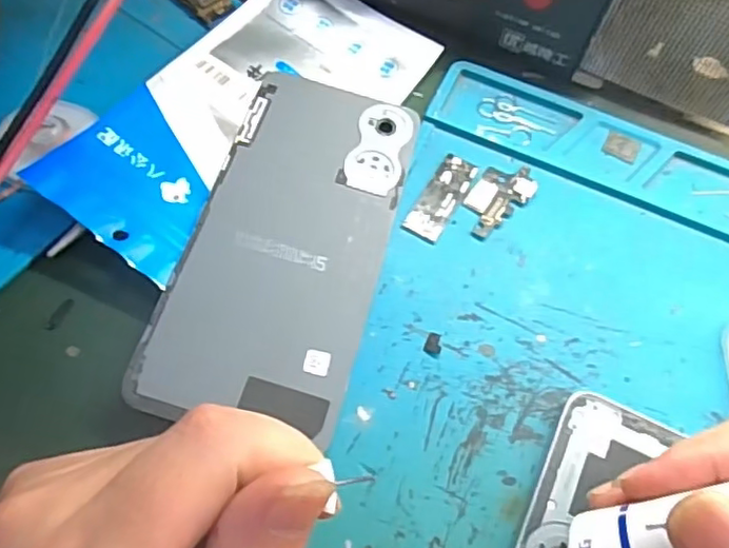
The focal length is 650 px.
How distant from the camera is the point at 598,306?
0.257 m

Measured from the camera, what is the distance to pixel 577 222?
273 millimetres

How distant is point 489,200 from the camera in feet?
0.902

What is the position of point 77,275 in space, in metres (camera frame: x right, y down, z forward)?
(-0.108, 0.001, 0.246)

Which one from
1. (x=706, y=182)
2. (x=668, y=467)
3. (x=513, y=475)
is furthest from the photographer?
(x=706, y=182)

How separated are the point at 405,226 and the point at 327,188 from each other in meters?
0.036

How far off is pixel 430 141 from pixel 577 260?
8.1 centimetres

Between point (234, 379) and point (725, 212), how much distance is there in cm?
21.8

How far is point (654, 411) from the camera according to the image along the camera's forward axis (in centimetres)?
23.7

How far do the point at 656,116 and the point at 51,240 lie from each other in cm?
27.5

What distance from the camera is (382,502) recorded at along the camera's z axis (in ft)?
0.710

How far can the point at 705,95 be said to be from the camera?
290mm

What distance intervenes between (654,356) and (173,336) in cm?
17.9

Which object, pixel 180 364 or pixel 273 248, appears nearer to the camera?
pixel 180 364

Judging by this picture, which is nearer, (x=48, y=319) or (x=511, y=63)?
(x=48, y=319)

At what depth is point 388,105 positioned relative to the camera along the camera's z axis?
0.290 metres

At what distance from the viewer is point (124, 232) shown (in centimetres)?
24.3

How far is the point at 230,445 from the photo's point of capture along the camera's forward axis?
0.145 metres

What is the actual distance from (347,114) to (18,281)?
0.148m

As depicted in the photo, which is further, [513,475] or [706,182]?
[706,182]

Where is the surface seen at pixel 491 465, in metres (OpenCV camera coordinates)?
(0.044, 0.066, 0.225)

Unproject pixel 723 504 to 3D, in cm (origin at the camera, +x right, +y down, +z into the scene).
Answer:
(8.1, 5.2, 14.7)

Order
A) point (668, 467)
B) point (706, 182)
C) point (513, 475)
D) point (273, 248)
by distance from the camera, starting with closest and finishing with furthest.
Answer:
point (668, 467) < point (513, 475) < point (273, 248) < point (706, 182)
